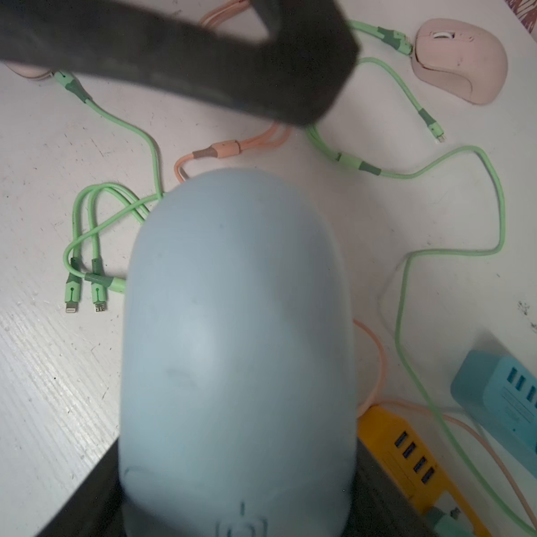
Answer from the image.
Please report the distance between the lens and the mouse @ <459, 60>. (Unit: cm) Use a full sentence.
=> In camera coordinates, the mouse @ <459, 60> has a depth of 29.5 centimetres.
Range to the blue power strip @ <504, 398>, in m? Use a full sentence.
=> From the viewpoint of this photo, the blue power strip @ <504, 398> is 0.244 metres away.
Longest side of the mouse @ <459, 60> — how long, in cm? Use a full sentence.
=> The longest side of the mouse @ <459, 60> is approximately 10.0 centimetres.
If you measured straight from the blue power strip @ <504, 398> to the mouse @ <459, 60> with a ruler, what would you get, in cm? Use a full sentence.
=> Taking depth into account, the blue power strip @ <504, 398> and the mouse @ <459, 60> are 29.2 centimetres apart.
